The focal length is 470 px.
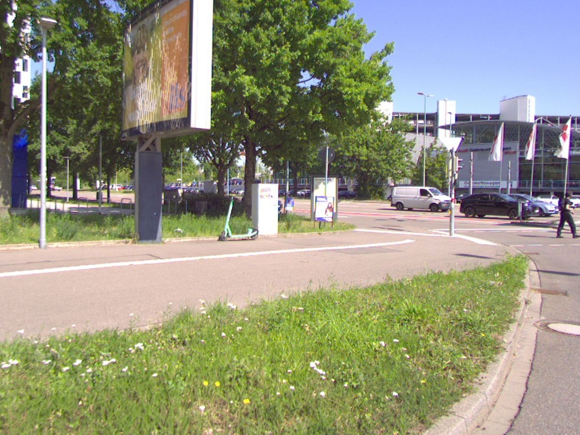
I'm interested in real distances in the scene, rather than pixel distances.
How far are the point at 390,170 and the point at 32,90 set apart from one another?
5084 cm

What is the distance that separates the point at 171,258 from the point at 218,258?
920 mm

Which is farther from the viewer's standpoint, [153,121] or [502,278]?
[153,121]

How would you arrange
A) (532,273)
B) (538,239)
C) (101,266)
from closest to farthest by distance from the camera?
1. (101,266)
2. (532,273)
3. (538,239)

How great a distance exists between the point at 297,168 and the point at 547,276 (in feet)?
212

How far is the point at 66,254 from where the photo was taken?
29.1ft

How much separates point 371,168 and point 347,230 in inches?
1728

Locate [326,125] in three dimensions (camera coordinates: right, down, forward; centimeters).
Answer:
(175, -431, 2322)

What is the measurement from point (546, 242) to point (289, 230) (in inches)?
360

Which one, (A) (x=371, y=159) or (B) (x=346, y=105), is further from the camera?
(A) (x=371, y=159)

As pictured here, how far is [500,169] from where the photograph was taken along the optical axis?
72773 millimetres

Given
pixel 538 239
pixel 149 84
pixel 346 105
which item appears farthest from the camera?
pixel 346 105

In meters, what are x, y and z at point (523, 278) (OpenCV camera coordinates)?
(3.64, 0.91, 8.07)

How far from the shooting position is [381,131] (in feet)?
208

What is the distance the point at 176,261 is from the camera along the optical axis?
874cm

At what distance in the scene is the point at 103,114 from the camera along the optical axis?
1883cm

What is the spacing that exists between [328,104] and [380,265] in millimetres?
13282

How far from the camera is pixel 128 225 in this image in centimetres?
1116

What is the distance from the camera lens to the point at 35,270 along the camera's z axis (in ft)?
23.8

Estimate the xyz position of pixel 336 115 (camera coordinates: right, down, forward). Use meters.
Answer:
(2.08, -4.47, 21.90)

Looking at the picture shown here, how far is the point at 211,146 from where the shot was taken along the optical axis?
34621 mm

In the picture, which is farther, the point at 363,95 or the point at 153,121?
the point at 363,95

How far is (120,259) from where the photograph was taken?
8.49 metres
